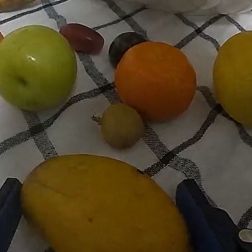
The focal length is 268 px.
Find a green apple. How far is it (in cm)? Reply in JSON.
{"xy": [34, 66], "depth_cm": 12.8}
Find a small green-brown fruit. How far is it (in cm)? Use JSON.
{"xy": [123, 125], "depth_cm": 13.2}
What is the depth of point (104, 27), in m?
0.21
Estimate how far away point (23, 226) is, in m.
0.11
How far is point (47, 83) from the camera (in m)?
0.13
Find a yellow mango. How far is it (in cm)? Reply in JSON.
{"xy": [108, 225], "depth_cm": 8.4}
